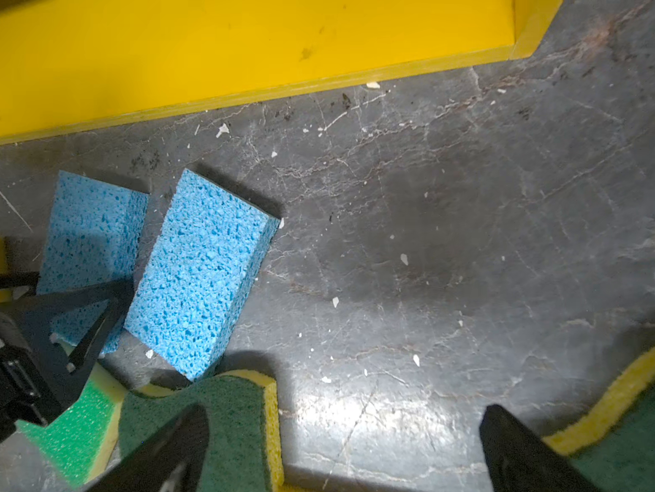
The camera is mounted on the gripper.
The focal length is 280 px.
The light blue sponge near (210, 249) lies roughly 14.5cm from the fingertips.
